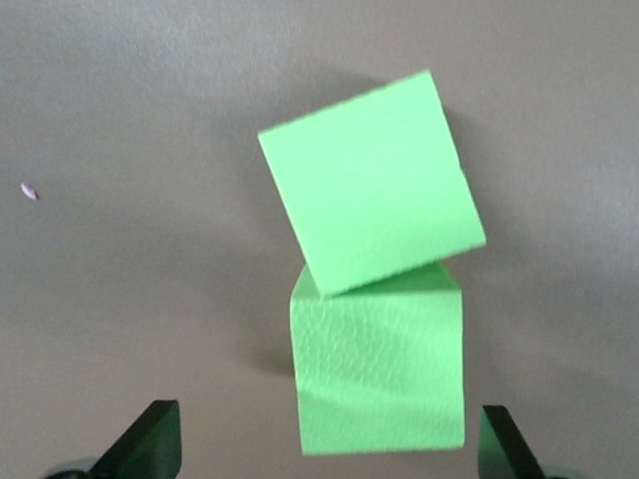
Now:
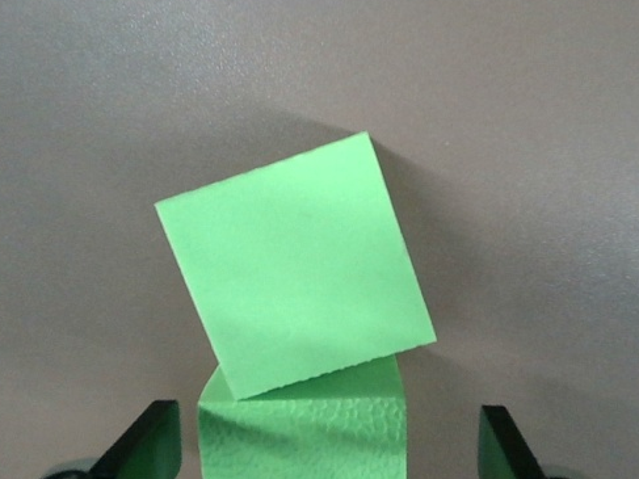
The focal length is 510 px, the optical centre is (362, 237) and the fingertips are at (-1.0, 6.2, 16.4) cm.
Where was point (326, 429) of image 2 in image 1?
[396, 320]
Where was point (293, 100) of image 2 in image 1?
[352, 59]
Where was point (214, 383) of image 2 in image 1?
[303, 283]
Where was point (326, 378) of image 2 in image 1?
[396, 280]
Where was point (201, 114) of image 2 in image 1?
[272, 74]
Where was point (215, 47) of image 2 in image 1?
[283, 15]
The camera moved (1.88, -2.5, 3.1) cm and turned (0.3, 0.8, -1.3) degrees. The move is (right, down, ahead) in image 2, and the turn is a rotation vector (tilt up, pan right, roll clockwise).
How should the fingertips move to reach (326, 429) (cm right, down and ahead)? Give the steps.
Match in image 1: (396, 320)
Lens distortion: small
Corrected for the turn = (396, 320) rotated by (-0.3, -0.8, 1.3) degrees = (387, 323)
Parallax in y = 323 - 429 = -106 px
Pixels from centre = 323 - 237 = 86 px
Depth = (focal length · move down - pixels from centre · move ahead) / parallax = (510 · (-2.5) - 86 · 3.1) / (-106) = (-1275 - 266.6) / (-106) = -1541.6 / (-106) = 14.5 cm
Right of the camera = (x - centre x) · depth / focal length = (326 - 362) · 14.5 / 510 = -1.0 cm
Down from the camera = (y - centre y) · depth / focal length = (429 - 237) · 14.5 / 510 = 5.5 cm
Offset = (right, down, depth) - fingertips = (-1.0, 5.5, 14.5) - (-1.0, 6.2, 16.4) = (0.0, -0.7, -1.9) cm
Between the fingers? yes
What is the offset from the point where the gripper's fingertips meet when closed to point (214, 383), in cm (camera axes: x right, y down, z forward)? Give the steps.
Match in image 1: (303, 283)
Lens distortion: small
Corrected for the turn = (303, 283) rotated by (-0.3, -0.8, 1.3) degrees = (295, 284)
Parallax in y = 284 - 383 = -99 px
Pixels from centre = 284 - 237 = 47 px
Depth = (focal length · move down - pixels from centre · move ahead) / parallax = (510 · (-2.5) - 47 · 3.1) / (-99) = (-1275 - 145.7) / (-99) = -1420.7 / (-99) = 14.4 cm
Right of the camera = (x - centre x) · depth / focal length = (214 - 362) · 14.4 / 510 = -4.2 cm
Down from the camera = (y - centre y) · depth / focal length = (383 - 237) · 14.4 / 510 = 4.1 cm
Offset = (right, down, depth) - fingertips = (-4.2, 4.1, 14.4) - (-1.0, 6.2, 16.4) = (-3.2, -2.1, -2.0) cm
Between the fingers? no
